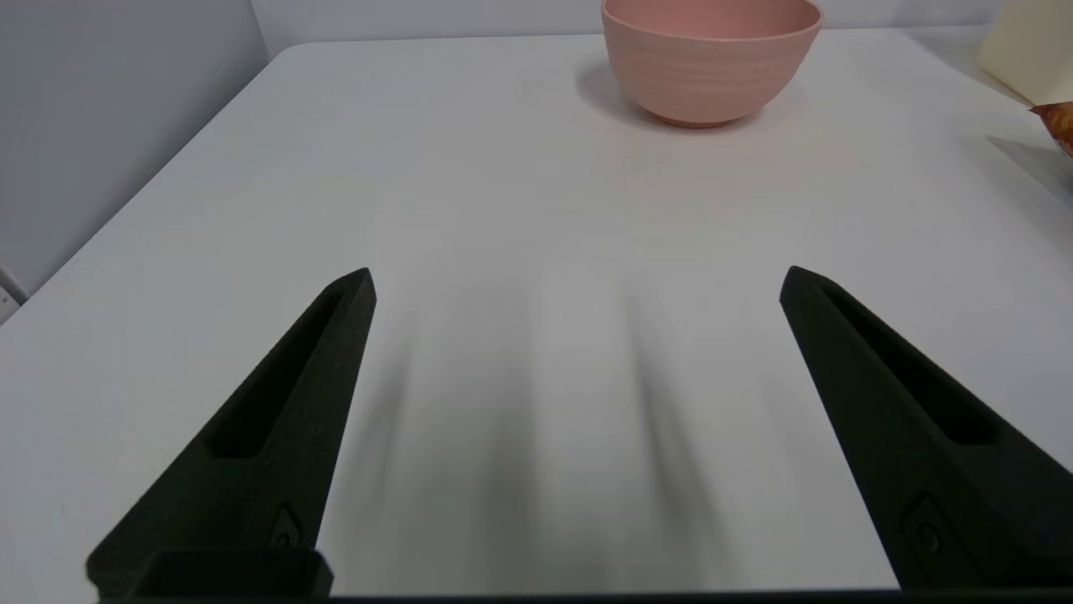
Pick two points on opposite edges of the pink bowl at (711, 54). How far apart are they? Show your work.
True span ≈ 12.3 cm
Opposite edges: (610, 64), (800, 64)
Span in the image = 800 − 610 = 190 px
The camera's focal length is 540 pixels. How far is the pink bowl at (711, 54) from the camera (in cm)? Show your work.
Depth = focal length × true span / span in the image = 540 × 12.3 / 190 = 35.0 cm
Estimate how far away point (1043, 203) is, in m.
0.316
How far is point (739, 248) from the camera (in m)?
0.289
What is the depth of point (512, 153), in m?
0.373
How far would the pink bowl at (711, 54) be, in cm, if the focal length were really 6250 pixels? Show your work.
Depth = focal length × true span / span in the image = 6250 × 12.3 / 190 = 404.6 cm
